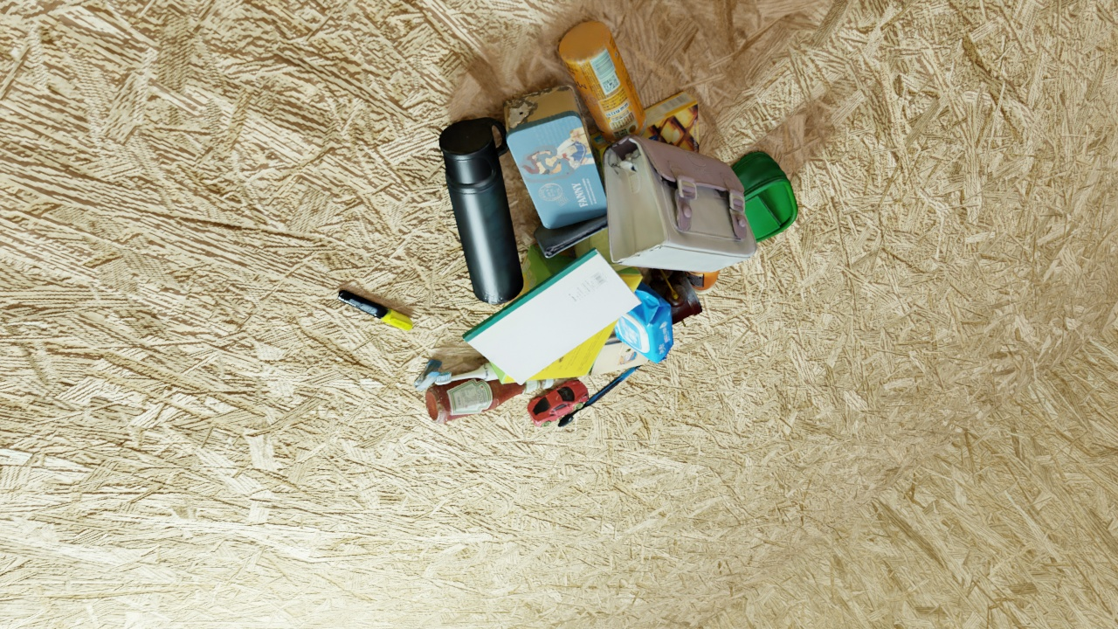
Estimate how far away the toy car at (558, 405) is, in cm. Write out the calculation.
Opposite edges: (530, 417), (586, 387)
True size: about 10.6 cm
Size in pixels = sqrt((586 - 530)^2 + (417 - 387)^2) = 64 px
Focal length: about 800 px
Depth = focal length * true size / size in pixels = 800 * 10.6 / 64 = 132.5 cm
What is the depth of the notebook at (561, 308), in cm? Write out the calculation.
Opposite edges: (490, 362), (620, 276)
True size: about 20.8 cm
Size in pixels = sqrt((620 - 490)^2 + (362 - 276)^2) = 156 px
Depth = focal length * true size / size in pixels = 800 * 20.8 / 156 = 106.7 cm
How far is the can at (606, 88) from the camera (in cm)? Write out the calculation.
Opposite edges: (576, 25), (630, 134)
True size: about 13.6 cm
Size in pixels = sqrt((630 - 576)^2 + (134 - 25)^2) = 122 px
Depth = focal length * true size / size in pixels = 800 * 13.6 / 122 = 89.2 cm
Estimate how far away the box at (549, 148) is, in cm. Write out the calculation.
Opposite edges: (534, 92), (572, 224)
True size: about 15.9 cm
Size in pixels = sqrt((572 - 534)^2 + (224 - 92)^2) = 137 px
Depth = focal length * true size / size in pixels = 800 * 15.9 / 137 = 92.8 cm
